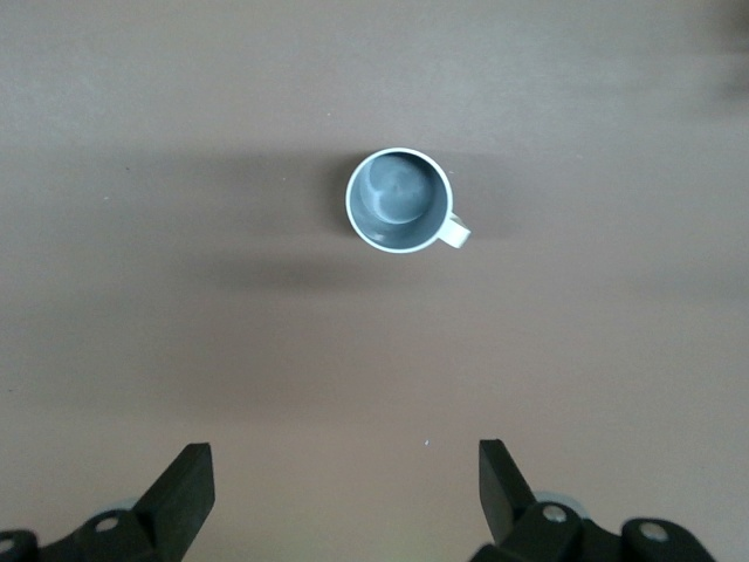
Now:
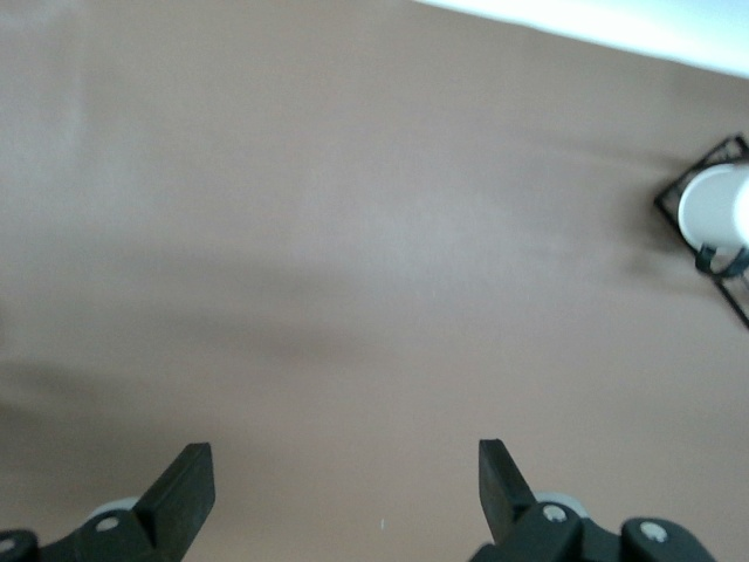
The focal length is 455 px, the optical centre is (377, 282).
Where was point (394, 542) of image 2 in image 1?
[442, 457]
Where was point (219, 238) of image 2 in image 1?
[165, 145]
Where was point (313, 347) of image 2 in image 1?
[310, 262]
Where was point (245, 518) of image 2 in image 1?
[277, 451]
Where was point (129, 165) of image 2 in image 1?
[24, 66]
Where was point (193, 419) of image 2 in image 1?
[196, 361]
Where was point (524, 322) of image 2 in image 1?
[576, 190]
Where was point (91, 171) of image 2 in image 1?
out of view
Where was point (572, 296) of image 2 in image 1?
[641, 145]
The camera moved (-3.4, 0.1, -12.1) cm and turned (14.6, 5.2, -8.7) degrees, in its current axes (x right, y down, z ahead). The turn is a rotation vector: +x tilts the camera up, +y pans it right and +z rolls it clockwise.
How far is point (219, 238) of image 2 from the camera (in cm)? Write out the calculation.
Same point in image 1: (165, 145)
Lens distortion: small
Corrected for the turn = (165, 145) rotated by (-14.6, -5.2, 8.7) degrees = (140, 228)
Shift in x = 140 - 219 = -79 px
Pixels from centre = 140 - 377 = -237 px
Depth = (focal length × move right - pixels from centre × move ahead) / shift = (455 × (-3.4) - (-237) × (-12.1)) / (-79) = (-1547 - 2867.7) / (-79) = -4414.7 / (-79) = 55.9 cm
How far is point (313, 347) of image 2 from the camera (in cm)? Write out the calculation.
Same point in image 1: (310, 262)
Lens distortion: small
Corrected for the turn = (310, 262) rotated by (-14.6, -5.2, 8.7) degrees = (260, 366)
Shift in x = 260 - 313 = -53 px
Pixels from centre = 260 - 377 = -117 px
Depth = (focal length × move right - pixels from centre × move ahead) / shift = (455 × (-3.4) - (-117) × (-12.1)) / (-53) = (-1547 - 1415.7) / (-53) = -2962.7 / (-53) = 55.9 cm
